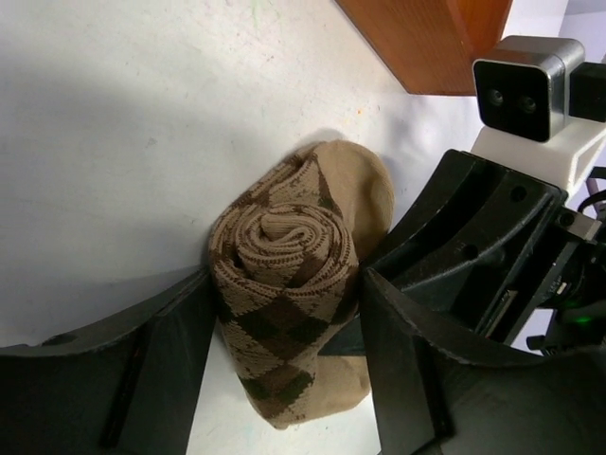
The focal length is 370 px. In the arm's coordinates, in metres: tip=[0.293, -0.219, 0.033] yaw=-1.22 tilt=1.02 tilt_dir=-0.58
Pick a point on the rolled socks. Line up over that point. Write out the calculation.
Rolled socks: at (284, 275)
Going straight down, the gripper lands at: (241, 257)
Error right in the picture ≈ -0.010 m, ignoring height (the point only appears right of the landing spot because of the viewpoint)
Error up in the picture ≈ 0.006 m, ignoring height (the point only appears below the landing spot because of the viewpoint)
Picture right, in the arm's axes = (cos(yaw), sin(yaw)) = (cos(-1.22), sin(-1.22)) = (0.344, -0.939)
Picture up, in the arm's axes = (-sin(yaw), cos(yaw)) = (0.939, 0.344)
Move = error right × picture right + error up × picture up = -0.010 × (0.344, -0.939) + 0.006 × (0.939, 0.344) = (0.002, 0.011) m
Goal = tip + move = (0.293, -0.219) + (0.002, 0.011) = (0.295, -0.208) m
Length of the move = √(0.002² + 0.011²) = 0.011 m
Lined up before the move (within 0.02 m)? 0.011 < 0.02, so yes
